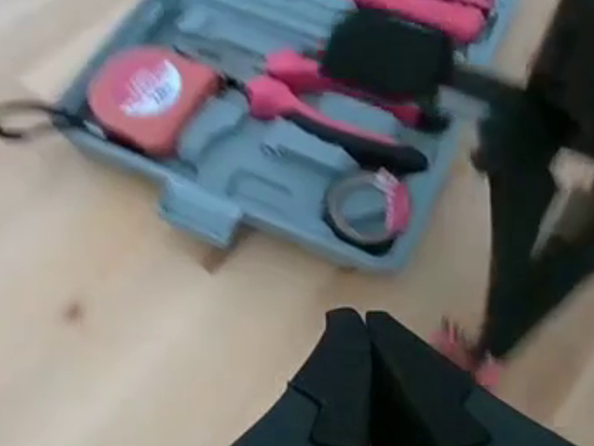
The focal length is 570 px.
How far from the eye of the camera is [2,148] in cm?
32.1

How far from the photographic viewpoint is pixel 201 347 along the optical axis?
0.275 metres

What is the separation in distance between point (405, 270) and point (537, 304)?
4.24 inches

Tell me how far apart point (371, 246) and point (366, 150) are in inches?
2.11

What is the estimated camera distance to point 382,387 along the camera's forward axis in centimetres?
8.2

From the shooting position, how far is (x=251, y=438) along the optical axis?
0.061 metres

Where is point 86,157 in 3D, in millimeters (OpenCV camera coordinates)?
(-118, -36, 320)

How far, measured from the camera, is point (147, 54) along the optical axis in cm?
32.2

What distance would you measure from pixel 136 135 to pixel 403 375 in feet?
0.825

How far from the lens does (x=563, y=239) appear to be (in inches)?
7.33

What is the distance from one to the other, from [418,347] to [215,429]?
0.640ft

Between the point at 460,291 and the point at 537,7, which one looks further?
the point at 537,7

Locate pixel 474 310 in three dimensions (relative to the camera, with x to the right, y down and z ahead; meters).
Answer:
(0.092, 0.046, 0.288)

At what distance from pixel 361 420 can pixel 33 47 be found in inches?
14.17

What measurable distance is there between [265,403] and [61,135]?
19.1 centimetres

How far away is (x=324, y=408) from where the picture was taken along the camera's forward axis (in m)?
0.067

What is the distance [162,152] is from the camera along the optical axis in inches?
11.92

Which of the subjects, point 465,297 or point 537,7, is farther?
point 537,7

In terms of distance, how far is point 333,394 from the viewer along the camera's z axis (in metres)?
0.071

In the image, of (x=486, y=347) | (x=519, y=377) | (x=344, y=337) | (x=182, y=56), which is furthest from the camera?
(x=182, y=56)

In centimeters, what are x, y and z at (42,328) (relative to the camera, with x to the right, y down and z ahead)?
(-12.5, 5.2, 27.7)

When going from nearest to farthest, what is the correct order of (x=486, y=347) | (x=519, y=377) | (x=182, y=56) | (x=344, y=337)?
1. (x=344, y=337)
2. (x=486, y=347)
3. (x=519, y=377)
4. (x=182, y=56)

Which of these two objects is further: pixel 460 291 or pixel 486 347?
pixel 460 291
